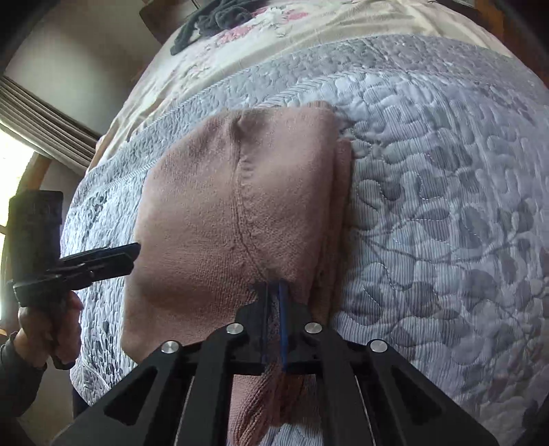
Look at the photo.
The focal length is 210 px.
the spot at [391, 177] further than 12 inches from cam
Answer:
nope
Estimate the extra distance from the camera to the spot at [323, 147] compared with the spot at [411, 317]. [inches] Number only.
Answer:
1.1
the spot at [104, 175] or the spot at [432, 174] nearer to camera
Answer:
spot at [432, 174]
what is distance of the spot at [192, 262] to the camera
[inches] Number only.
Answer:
5.0
